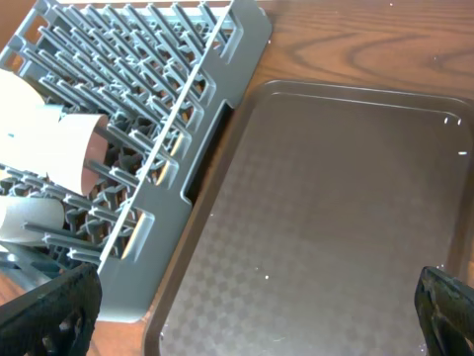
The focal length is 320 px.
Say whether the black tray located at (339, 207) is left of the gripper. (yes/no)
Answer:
No
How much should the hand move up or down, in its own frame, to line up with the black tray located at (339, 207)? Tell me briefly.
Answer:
It's 4 in down in the gripper's frame.
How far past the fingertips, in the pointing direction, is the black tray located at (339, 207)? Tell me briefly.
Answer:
Roughly 10 in ahead of the tips.
